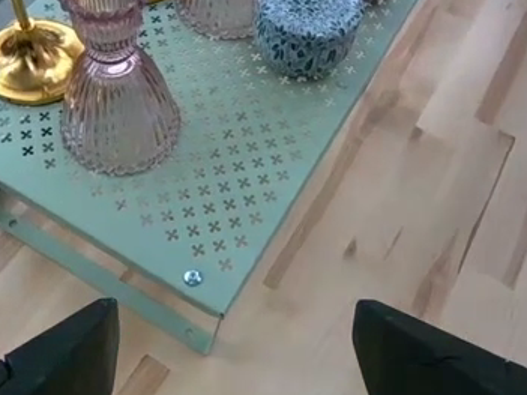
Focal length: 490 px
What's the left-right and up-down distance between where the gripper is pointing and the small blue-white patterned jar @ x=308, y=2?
5.4 cm to the right, 8.6 cm up.

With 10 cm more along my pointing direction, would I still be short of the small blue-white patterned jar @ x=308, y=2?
Yes.

